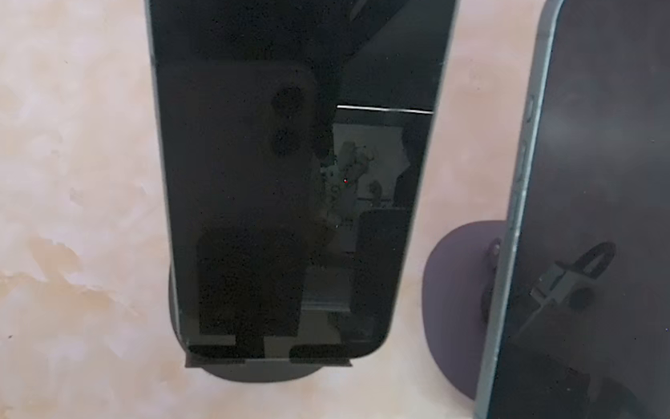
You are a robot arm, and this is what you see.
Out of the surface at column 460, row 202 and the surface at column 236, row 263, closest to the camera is the surface at column 236, row 263.
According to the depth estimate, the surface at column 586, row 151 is 17.9 cm from the camera.
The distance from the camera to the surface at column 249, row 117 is 13.9 cm.
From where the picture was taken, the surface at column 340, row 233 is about 15.9 cm away.
